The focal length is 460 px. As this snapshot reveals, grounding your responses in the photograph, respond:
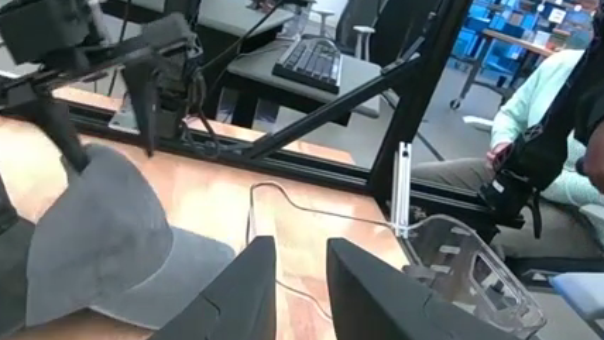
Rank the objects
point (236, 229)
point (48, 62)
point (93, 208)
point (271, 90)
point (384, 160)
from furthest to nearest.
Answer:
point (271, 90)
point (384, 160)
point (236, 229)
point (93, 208)
point (48, 62)

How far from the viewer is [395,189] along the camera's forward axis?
732 mm

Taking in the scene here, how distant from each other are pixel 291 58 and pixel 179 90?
54.1cm

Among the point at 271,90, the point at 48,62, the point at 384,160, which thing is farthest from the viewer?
the point at 271,90

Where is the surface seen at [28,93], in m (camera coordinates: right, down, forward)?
(-0.207, -0.058, 0.324)

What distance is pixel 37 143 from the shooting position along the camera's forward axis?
605mm

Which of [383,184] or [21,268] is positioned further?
[383,184]

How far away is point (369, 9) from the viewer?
4374mm

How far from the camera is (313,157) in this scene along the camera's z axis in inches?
31.94

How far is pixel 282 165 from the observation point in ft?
2.474

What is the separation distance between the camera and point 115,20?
108.2 centimetres

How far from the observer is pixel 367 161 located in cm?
90.8

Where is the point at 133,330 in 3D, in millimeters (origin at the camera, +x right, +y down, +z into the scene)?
(-147, 140, 383)

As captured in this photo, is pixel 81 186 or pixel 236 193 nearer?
pixel 81 186

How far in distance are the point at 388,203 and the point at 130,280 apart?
19.07 inches

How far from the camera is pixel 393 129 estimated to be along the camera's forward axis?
747 mm

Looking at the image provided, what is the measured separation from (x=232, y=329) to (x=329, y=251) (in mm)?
42

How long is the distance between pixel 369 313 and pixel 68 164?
0.350 metres

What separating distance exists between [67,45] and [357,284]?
281mm

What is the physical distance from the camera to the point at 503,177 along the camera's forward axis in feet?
2.726

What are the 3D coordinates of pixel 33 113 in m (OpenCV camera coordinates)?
(-0.208, -0.044, 0.332)

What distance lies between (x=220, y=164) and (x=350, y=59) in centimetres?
82.4

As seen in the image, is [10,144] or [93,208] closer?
[93,208]
